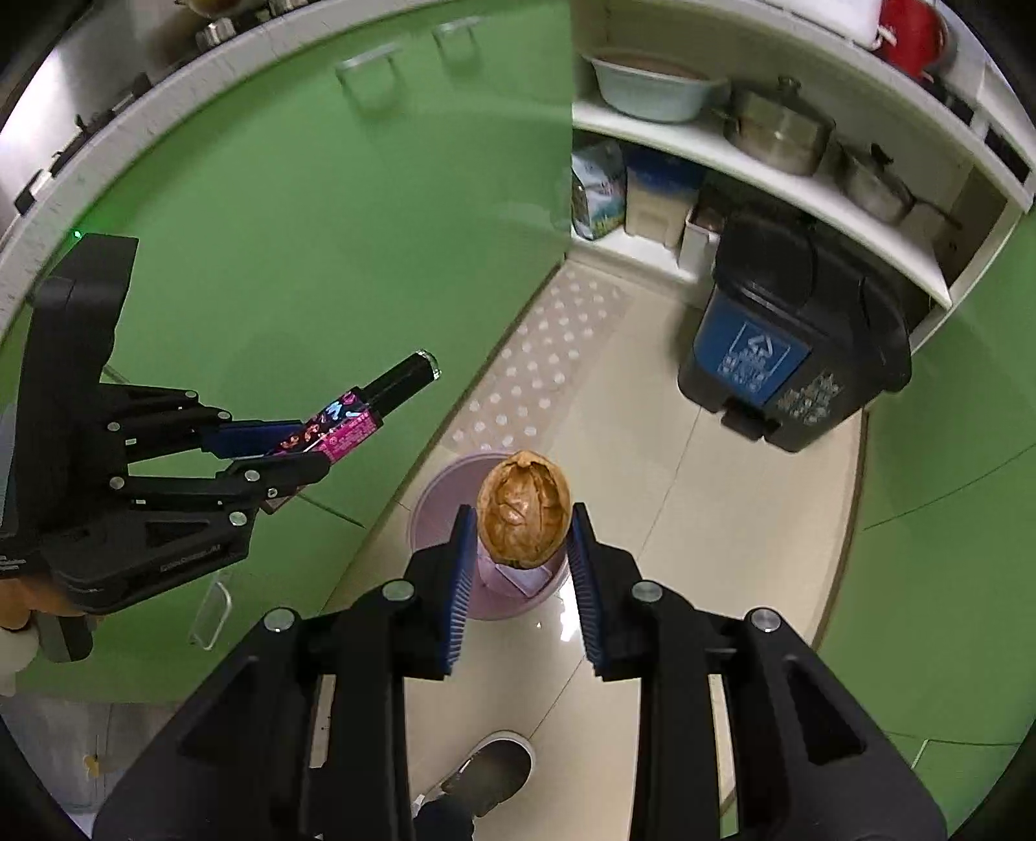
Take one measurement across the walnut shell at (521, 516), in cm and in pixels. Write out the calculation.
Real size ≈ 3.5 cm
Edges: (507, 565), (539, 455)
Size in the image = √((539 - 507)² + (565 - 455)²) = 115 px
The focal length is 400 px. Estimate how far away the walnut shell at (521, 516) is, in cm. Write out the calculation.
Distance from the camera = focal length × real size / size in the image = 400 × 3.5 / 115 = 12.2 cm
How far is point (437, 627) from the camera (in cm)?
7.3
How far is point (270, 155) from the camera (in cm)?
22.5
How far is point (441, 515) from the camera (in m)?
0.547
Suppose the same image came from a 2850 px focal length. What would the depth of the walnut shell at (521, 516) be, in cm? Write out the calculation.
Distance from the camera = focal length × real size / size in the image = 2850 × 3.5 / 115 = 86.7 cm
